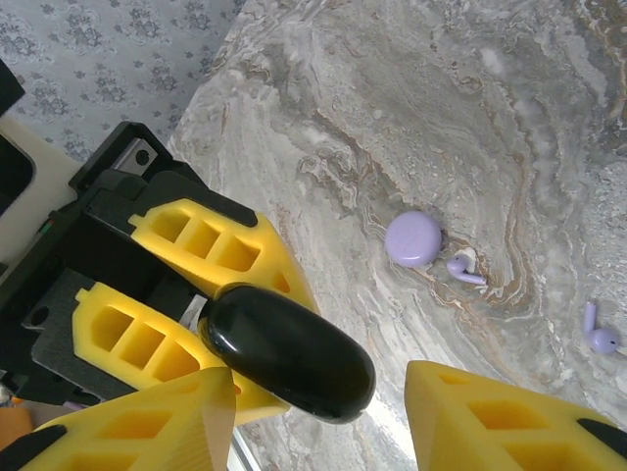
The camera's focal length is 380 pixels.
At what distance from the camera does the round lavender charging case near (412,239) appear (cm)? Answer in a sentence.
The camera is 32.5 cm from the round lavender charging case near (412,239).
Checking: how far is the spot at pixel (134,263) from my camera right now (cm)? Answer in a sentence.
The depth is 14.3 cm.
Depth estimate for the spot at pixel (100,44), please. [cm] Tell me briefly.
Depth: 57.0 cm.
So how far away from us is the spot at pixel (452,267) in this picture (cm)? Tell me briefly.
30.9 cm.
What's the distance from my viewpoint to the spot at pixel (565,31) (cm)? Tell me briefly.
Looks like 30.6 cm.
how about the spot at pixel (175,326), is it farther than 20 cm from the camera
nope
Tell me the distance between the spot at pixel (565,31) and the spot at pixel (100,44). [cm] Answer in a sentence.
I'd say 60.0 cm.
